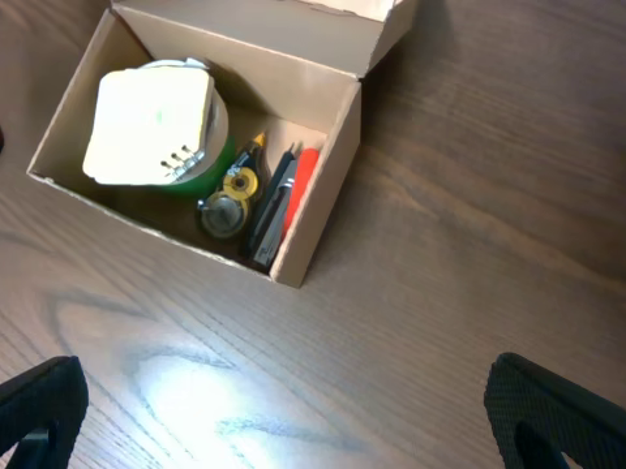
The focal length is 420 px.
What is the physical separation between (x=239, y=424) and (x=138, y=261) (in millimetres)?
160

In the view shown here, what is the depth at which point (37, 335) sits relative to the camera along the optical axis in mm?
358

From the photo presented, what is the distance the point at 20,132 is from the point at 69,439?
416 mm

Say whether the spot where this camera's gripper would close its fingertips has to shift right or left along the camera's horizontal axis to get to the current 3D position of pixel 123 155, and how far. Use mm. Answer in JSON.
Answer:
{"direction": "left", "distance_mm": 115}

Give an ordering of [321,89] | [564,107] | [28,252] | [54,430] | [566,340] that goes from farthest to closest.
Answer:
1. [28,252]
2. [564,107]
3. [566,340]
4. [321,89]
5. [54,430]

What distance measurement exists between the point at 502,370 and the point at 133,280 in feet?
1.083

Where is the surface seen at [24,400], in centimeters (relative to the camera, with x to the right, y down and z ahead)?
(-5.2, 3.0, 7.2)

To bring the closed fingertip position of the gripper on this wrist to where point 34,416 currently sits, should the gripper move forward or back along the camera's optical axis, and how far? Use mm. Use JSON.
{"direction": "back", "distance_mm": 21}

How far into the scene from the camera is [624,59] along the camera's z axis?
1.132ft

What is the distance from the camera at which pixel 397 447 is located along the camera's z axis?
31.3 centimetres

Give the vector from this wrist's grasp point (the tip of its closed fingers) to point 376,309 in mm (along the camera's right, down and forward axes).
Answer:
(55, 23, 237)

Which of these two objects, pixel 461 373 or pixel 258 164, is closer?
pixel 461 373

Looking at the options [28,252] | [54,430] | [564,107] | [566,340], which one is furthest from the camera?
[28,252]

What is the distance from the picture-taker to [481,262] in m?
0.330

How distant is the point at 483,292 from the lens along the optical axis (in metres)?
0.326

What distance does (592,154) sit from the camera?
0.335 m

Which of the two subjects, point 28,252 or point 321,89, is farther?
point 28,252

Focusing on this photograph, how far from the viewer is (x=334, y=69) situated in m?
0.258

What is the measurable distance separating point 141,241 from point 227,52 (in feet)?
0.581

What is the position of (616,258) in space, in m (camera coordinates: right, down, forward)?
(0.219, 0.017, 0.320)

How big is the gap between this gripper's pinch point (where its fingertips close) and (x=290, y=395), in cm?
24.9

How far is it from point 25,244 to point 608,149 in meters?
0.498

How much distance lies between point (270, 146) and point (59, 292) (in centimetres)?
22.9

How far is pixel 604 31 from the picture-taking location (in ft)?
1.150

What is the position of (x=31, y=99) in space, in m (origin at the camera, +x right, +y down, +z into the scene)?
(-0.281, -0.135, 0.400)

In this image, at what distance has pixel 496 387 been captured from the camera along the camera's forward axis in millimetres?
94

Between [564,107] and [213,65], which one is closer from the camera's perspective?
[213,65]
